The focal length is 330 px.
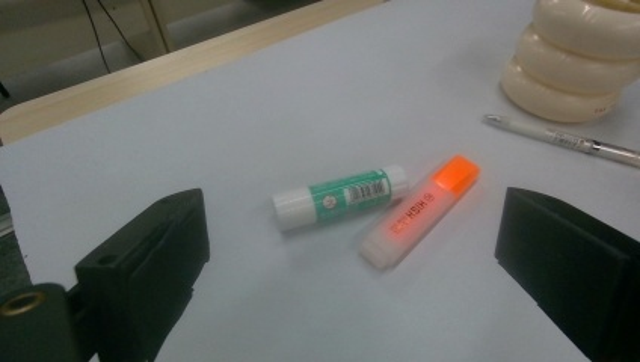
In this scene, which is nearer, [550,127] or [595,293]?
[595,293]

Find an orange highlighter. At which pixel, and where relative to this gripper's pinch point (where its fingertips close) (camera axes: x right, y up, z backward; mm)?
(418, 208), offset (59, -12, -115)

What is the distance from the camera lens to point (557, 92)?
292mm

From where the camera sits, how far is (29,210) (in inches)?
9.42

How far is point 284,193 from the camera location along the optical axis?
224 mm

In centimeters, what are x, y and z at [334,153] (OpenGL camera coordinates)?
(1.2, 2.4, -28.2)

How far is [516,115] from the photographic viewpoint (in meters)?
0.319

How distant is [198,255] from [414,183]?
20.9 cm

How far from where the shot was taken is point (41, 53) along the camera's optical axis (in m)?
1.030

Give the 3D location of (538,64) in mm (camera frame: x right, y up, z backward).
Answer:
(193, 104, -288)

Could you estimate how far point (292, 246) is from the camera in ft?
0.738

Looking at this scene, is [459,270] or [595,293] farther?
[459,270]

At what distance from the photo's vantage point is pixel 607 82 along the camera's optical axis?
271 millimetres

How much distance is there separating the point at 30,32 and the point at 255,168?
1.176 metres

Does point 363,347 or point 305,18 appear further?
point 305,18

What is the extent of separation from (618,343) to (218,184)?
241mm

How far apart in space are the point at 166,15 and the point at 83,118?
1237 mm

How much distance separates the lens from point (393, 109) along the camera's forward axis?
1.054 feet
